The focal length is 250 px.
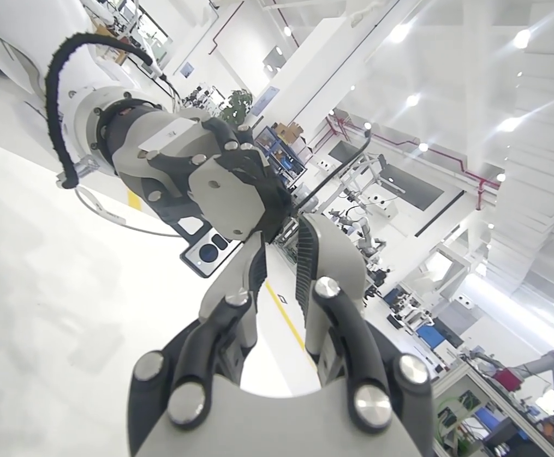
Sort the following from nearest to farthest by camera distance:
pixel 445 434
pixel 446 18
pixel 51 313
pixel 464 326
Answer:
1. pixel 51 313
2. pixel 445 434
3. pixel 446 18
4. pixel 464 326

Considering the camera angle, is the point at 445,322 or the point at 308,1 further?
the point at 445,322

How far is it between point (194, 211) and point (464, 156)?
24.614ft

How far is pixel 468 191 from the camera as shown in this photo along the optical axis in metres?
6.277

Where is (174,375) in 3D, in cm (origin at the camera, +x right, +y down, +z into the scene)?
(-2.7, 3.8, 6.3)

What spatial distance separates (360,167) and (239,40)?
589.5cm

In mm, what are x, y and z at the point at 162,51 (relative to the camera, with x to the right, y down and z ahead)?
(-3029, -4687, 6576)

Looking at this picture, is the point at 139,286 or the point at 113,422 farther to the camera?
the point at 139,286

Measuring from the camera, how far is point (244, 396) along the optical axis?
5.8 centimetres

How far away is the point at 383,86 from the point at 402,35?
117.0cm

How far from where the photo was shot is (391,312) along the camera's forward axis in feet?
22.085

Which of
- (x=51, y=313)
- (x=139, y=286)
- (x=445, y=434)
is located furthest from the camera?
(x=445, y=434)

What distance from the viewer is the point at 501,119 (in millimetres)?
4563

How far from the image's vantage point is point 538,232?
198.25 inches

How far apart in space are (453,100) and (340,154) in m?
2.660

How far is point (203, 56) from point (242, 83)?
123.5 cm

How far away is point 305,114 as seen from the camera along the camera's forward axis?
5.145m

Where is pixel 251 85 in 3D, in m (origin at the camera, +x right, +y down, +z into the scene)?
(-0.772, -4.347, 7.470)

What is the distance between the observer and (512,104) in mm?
4294

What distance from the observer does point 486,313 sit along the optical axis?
6.256m

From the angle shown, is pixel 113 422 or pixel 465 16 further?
pixel 465 16

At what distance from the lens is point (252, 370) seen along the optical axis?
17.53 inches

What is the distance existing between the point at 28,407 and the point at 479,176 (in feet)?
25.091
